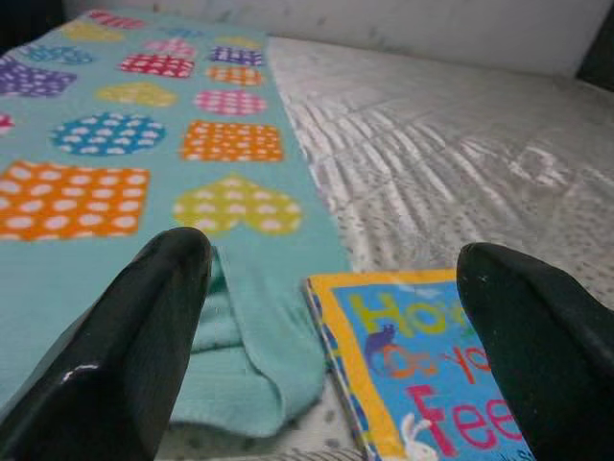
Query: What's the depth to the spot at pixel (192, 43)?
Result: ~94.4 cm
Query: Is it the spot at pixel (329, 60) or the spot at pixel (221, 325) that's farther from the camera?
Result: the spot at pixel (329, 60)
Query: The spot at pixel (388, 227) — depth?
Result: ~41.5 cm
Query: Estimate the real-world distance between the spot at pixel (221, 325) and the spot at pixel (480, 401).
Result: ~17.1 cm
Query: Find the difference in distance from the camera, the spot at pixel (241, 369) versus the spot at pixel (178, 283).
Result: ~15.7 cm
Query: What's the z-distance of the spot at pixel (480, 401) from the camera?
Result: ~24.3 cm
Query: Quick check: how far is the spot at pixel (178, 283) from the spot at pixel (241, 369)?
Result: ~17.4 cm
